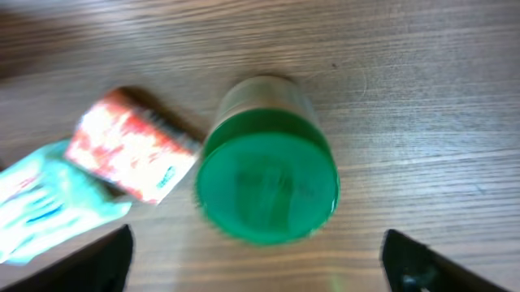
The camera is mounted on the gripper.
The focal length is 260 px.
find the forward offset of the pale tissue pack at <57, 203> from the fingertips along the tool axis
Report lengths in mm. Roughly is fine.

87 millimeters

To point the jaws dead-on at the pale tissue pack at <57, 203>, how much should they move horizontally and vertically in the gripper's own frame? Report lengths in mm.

151 millimeters left and 51 millimeters down

